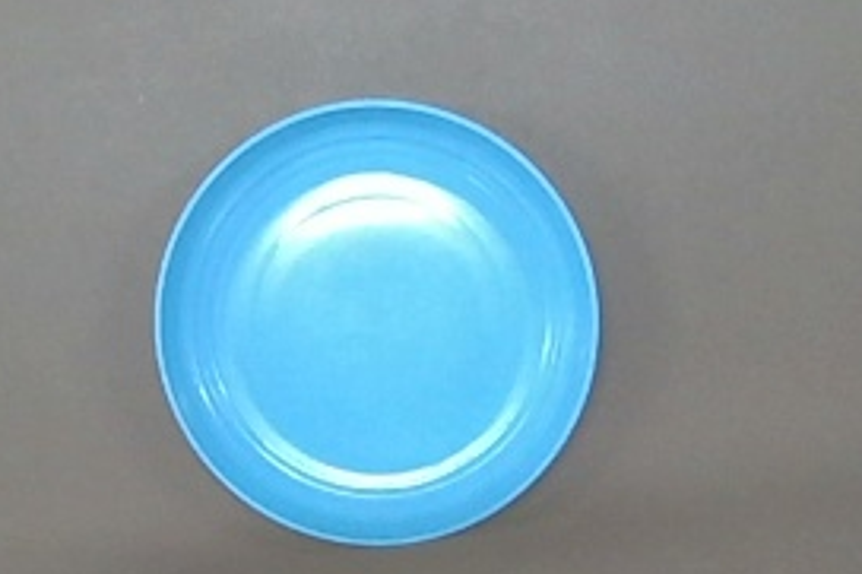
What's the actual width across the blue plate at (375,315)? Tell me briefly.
Measured across, the blue plate at (375,315) comes to 19.7 centimeters.
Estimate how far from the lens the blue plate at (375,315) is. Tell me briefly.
The depth of the blue plate at (375,315) is 56.5 centimeters.
